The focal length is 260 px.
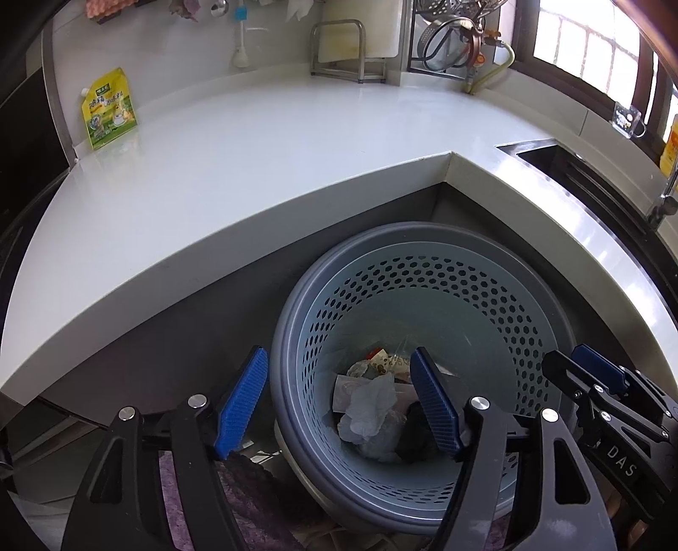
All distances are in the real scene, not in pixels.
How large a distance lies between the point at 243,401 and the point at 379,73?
0.675 meters

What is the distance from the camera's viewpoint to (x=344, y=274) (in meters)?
0.235

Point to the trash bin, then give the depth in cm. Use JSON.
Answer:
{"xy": [423, 296], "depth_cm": 31.1}

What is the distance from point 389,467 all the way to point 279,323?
0.282 meters

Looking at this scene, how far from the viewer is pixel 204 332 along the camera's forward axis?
0.183m

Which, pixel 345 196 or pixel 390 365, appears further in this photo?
pixel 390 365

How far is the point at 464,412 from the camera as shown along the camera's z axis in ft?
0.222

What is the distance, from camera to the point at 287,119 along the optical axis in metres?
0.259

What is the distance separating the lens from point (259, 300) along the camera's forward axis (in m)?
0.206

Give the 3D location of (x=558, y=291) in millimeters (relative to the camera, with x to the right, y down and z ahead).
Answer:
(217, 8, 190)

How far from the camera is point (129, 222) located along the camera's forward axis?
0.470ft

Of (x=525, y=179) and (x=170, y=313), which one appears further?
(x=525, y=179)

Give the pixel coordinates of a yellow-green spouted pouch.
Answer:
[109,109]

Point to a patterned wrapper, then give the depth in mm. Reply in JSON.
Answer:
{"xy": [382, 365], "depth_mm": 396}

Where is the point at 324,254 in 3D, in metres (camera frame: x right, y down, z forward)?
(-0.012, -0.025, 0.217)

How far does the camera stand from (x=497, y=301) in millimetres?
254

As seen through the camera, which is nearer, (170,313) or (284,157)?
(170,313)

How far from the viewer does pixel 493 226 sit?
23.5cm

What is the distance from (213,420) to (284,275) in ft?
0.493

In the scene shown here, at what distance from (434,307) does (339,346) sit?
5.18 inches

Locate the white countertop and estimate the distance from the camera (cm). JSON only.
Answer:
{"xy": [254, 140], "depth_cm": 21.6}
